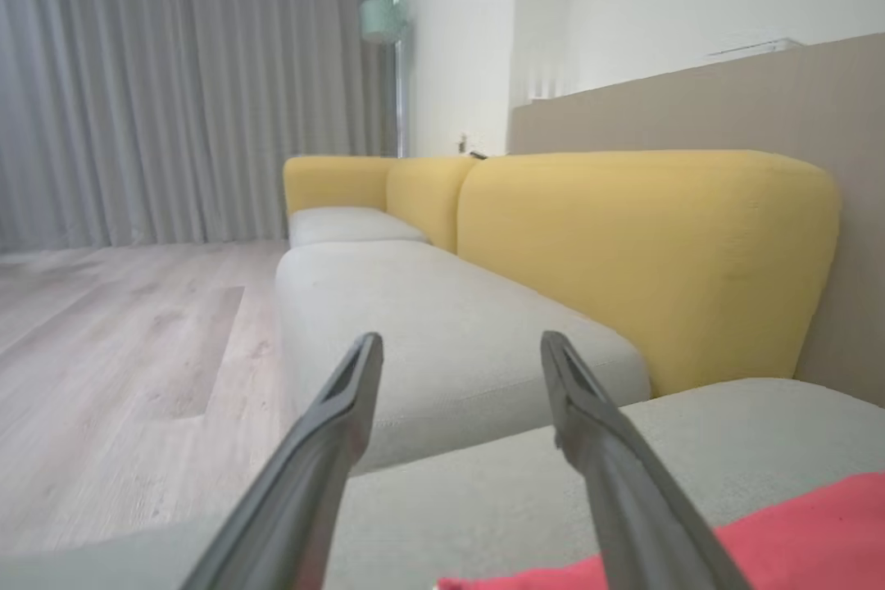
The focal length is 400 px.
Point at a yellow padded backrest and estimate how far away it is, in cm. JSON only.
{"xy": [672, 240], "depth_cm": 69.5}
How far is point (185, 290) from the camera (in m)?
1.952
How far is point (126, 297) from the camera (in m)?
1.823
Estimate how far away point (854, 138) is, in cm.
67.9
